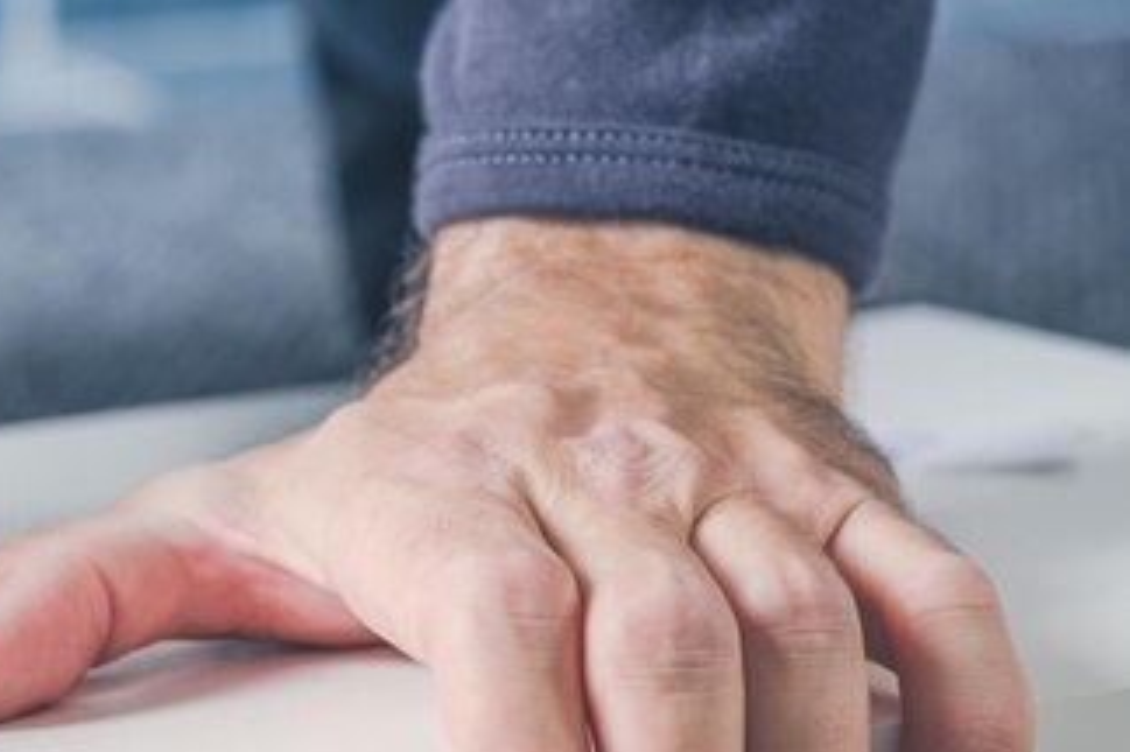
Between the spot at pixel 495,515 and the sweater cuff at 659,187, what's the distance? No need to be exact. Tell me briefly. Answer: Straight-line distance, the spot at pixel 495,515 to the sweater cuff at 659,187: 13 centimetres.
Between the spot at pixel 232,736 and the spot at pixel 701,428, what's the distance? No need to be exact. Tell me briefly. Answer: Straight-line distance, the spot at pixel 232,736 to the spot at pixel 701,428: 9 centimetres.
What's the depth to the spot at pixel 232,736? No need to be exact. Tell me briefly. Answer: The spot at pixel 232,736 lies at roughly 71 centimetres from the camera.
